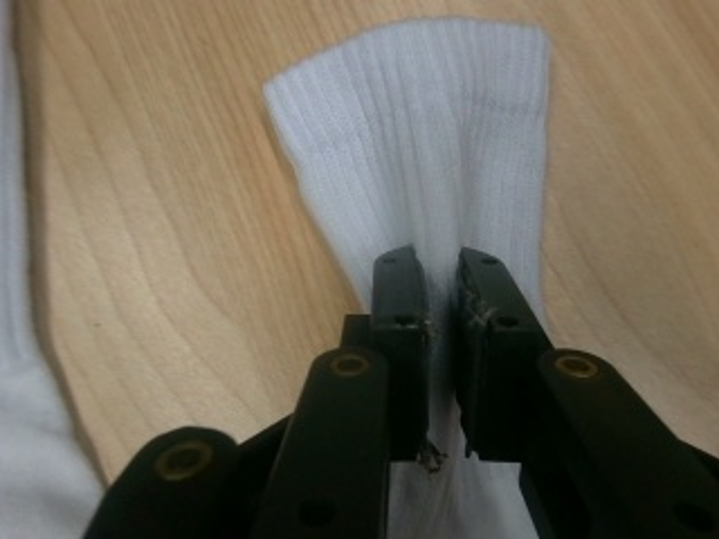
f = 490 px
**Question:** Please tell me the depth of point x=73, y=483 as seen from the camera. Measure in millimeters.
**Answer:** 107

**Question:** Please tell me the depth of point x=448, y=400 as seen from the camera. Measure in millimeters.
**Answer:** 90

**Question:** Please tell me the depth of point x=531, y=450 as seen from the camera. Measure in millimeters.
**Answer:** 73

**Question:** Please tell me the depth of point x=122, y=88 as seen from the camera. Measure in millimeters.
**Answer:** 122

